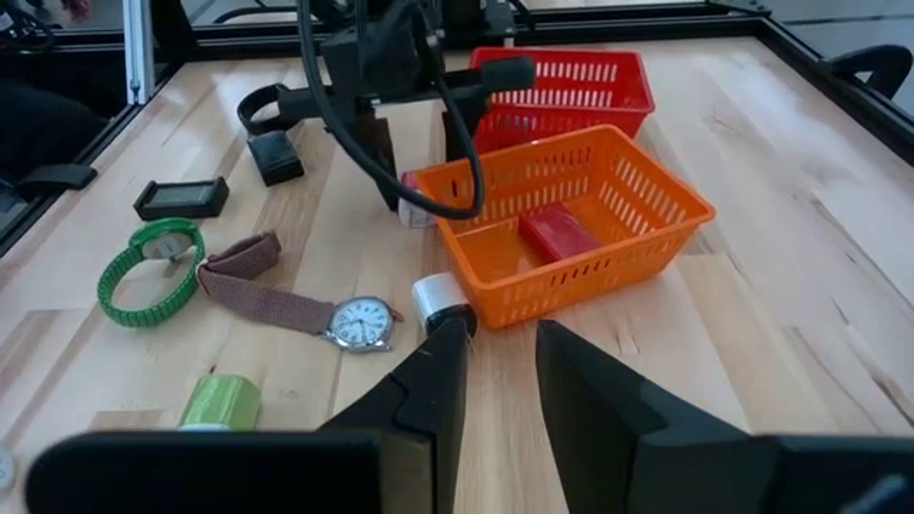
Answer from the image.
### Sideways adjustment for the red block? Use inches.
right 2.1

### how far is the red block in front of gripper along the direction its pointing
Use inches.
8.5

